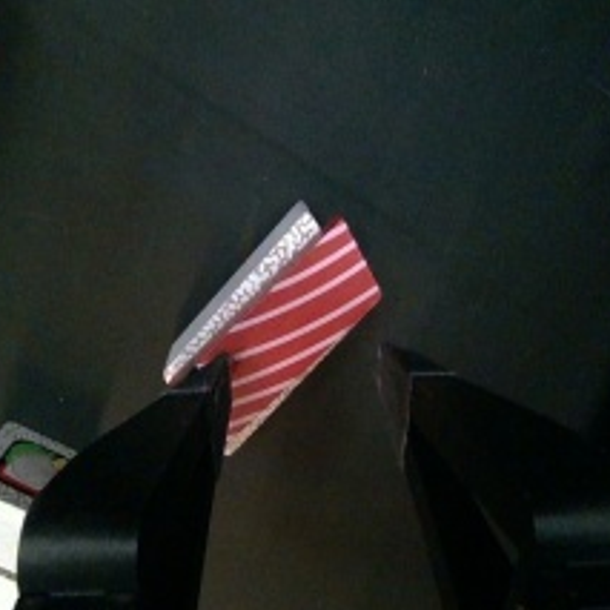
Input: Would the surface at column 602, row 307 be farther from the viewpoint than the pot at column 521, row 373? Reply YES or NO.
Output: I can't tell, because I don't see any pot.
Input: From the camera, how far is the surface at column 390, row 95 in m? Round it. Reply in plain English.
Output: Close to 0.16 m.
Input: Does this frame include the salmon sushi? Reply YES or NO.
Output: YES.
